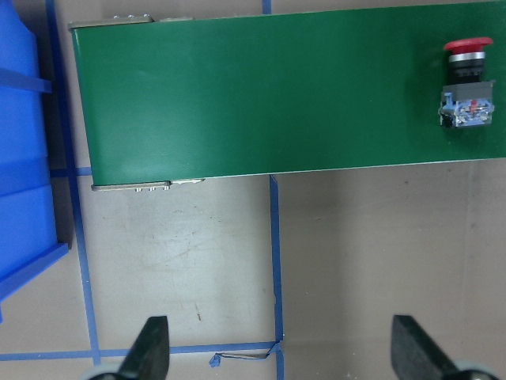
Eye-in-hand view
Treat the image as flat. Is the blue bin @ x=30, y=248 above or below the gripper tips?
above
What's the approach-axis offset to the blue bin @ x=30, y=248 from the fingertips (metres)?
approximately 0.220 m
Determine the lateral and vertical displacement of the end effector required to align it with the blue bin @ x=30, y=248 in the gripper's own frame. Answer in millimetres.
248 mm left; 26 mm down
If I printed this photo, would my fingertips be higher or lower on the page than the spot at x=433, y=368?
higher
